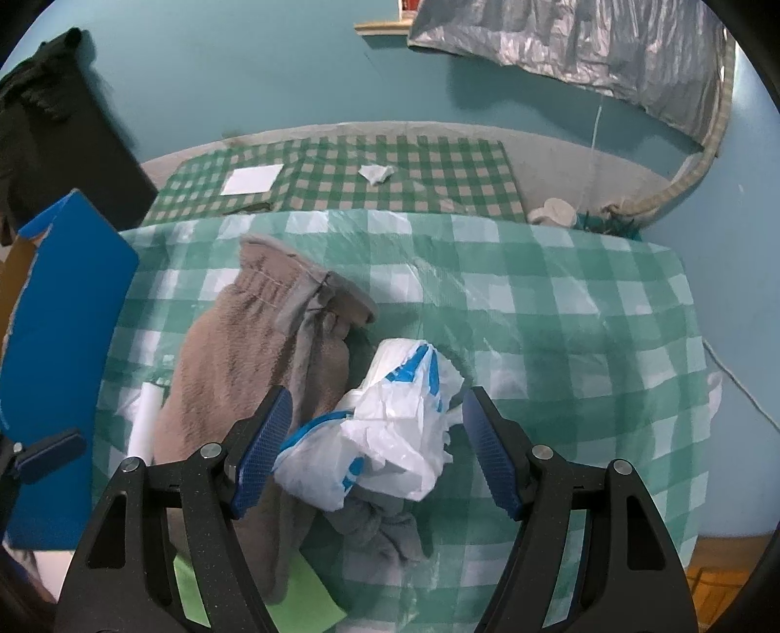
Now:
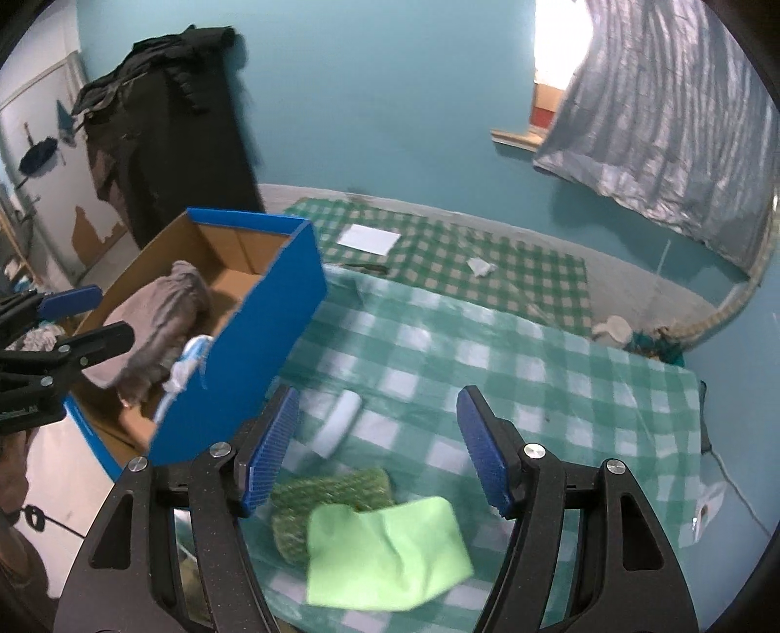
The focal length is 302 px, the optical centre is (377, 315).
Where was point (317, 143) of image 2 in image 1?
[180, 101]
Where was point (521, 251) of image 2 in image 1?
[424, 146]
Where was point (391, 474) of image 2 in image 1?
hidden
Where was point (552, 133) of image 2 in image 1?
[425, 8]
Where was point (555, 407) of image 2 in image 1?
[448, 337]
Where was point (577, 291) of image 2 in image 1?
[499, 176]
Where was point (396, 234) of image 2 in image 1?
[278, 165]
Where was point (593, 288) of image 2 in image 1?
[518, 171]
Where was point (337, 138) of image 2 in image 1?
[197, 88]
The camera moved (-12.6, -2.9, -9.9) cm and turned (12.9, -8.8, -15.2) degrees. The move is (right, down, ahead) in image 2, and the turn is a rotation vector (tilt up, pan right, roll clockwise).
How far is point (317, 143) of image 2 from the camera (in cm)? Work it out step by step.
Match in image 1: (180, 101)
Lens distortion: too large to triangulate
Depth by eye: about 97.7 cm
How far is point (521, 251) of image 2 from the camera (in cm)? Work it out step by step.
Match in image 1: (424, 146)
Lens distortion: too large to triangulate
Depth by eye: about 90.1 cm
